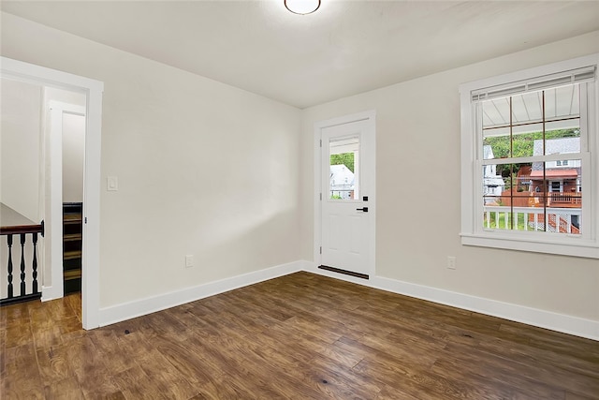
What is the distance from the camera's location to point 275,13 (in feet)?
6.73

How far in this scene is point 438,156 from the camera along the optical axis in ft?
10.2

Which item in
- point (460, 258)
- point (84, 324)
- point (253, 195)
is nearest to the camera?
point (84, 324)

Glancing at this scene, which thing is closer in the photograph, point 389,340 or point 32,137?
point 389,340

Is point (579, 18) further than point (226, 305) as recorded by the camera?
No

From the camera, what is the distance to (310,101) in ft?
13.4

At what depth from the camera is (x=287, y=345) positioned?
2.22 m

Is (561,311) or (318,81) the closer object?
(561,311)

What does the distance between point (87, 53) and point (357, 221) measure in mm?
3357

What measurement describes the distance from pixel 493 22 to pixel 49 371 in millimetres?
3962

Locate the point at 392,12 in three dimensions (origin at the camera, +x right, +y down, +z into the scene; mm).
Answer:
(666, -1339, 2043)

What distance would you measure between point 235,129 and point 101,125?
142 centimetres

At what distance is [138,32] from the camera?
7.62 feet

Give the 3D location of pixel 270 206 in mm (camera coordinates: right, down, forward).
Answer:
(-416, 92, 4027)

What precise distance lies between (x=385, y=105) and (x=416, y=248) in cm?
175

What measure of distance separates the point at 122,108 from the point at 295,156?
2.37m

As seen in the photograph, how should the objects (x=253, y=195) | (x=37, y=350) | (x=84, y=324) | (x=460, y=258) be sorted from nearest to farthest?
1. (x=37, y=350)
2. (x=84, y=324)
3. (x=460, y=258)
4. (x=253, y=195)

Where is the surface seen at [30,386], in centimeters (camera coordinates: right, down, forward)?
(-161, 111, 171)

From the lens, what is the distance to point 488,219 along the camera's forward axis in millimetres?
2916

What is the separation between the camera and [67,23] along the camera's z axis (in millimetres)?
2211

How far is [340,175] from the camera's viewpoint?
13.4ft

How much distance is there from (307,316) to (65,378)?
1.81m

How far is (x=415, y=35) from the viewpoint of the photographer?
7.67ft
